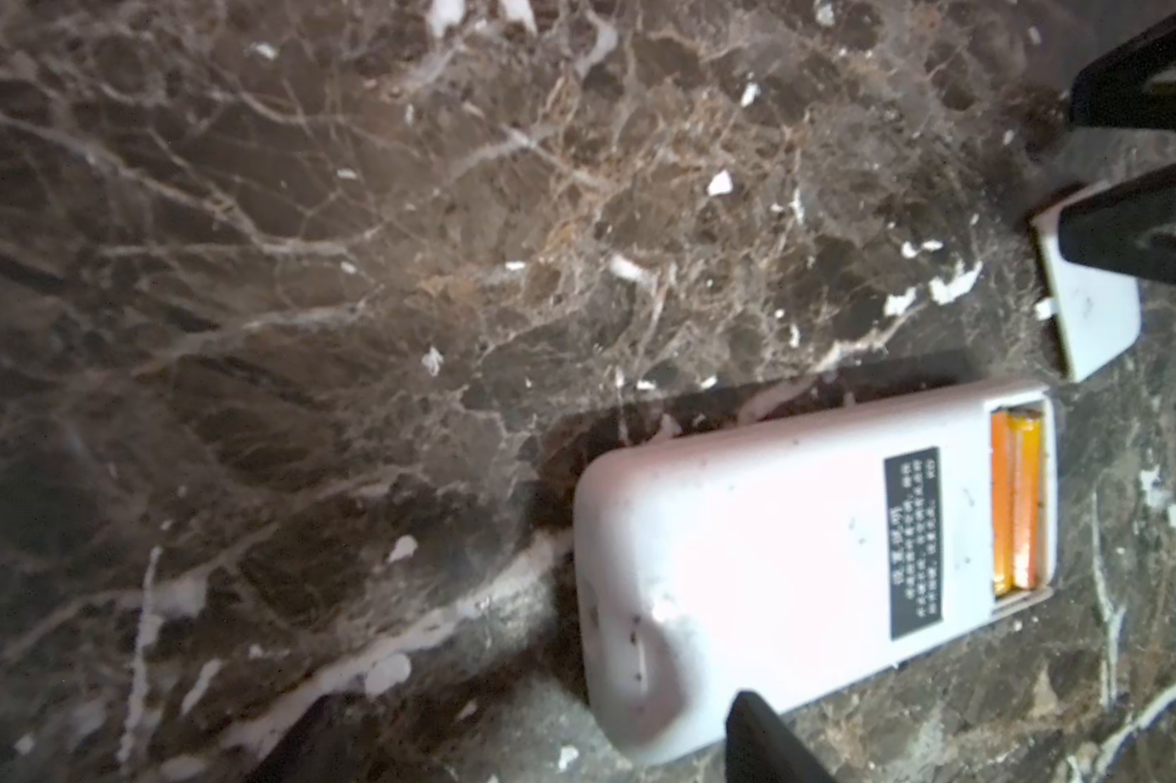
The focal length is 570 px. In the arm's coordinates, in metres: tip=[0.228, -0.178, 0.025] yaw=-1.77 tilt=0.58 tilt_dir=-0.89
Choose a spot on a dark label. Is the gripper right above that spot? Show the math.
Dark label: at (914, 469)
Going straight down, the gripper lands at: (493, 682)
Offset right in the image ≈ 0.088 m
Offset up in the image ≈ 0.035 m
Image right, in the arm's axes = (cos(yaw), sin(yaw)) = (cos(-1.77), sin(-1.77)) = (-0.198, -0.980)
Image up, in the arm's axes = (-sin(yaw), cos(yaw)) = (0.980, -0.198)
Move = offset right · image right + offset up · image up = 0.088 · (-0.198, -0.980) + 0.035 · (0.980, -0.198) = (0.017, -0.093) m
New position = tip + move = (0.228, -0.178) + (0.017, -0.093) = (0.245, -0.271) m
Length of the move = √(0.017² + (-0.093)²) = 0.095 m
Lined up (within 0.02 m)? 0.095 ≥ 0.02, so no
